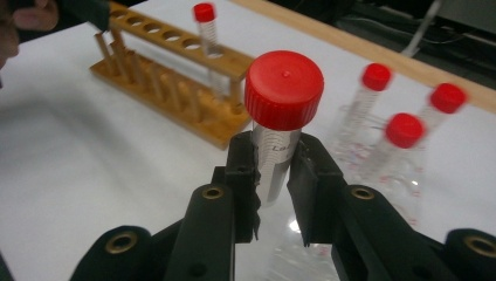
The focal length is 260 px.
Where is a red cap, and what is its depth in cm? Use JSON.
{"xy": [284, 79], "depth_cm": 5.4}
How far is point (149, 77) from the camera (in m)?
0.350
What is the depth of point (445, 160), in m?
0.293
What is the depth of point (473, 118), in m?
0.338
